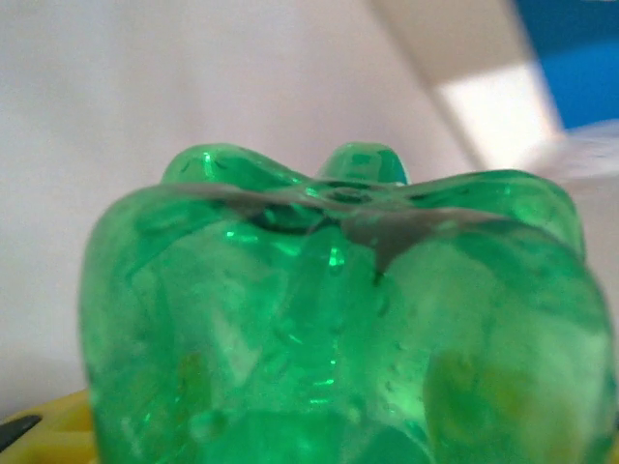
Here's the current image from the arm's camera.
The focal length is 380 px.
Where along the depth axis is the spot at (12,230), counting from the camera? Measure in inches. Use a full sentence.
The spot at (12,230) has a depth from the camera of 9.2 inches.
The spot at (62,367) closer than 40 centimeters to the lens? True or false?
True.
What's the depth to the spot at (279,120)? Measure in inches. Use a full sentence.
The spot at (279,120) is at a depth of 14.7 inches.
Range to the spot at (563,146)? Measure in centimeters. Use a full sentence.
Measured from the camera, the spot at (563,146) is 60.5 centimeters away.
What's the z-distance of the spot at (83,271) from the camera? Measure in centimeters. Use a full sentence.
The distance from the camera to the spot at (83,271) is 25.4 centimeters.
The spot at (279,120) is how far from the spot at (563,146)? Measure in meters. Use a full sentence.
As the crow flies, the spot at (563,146) to the spot at (279,120) is 0.496 meters.
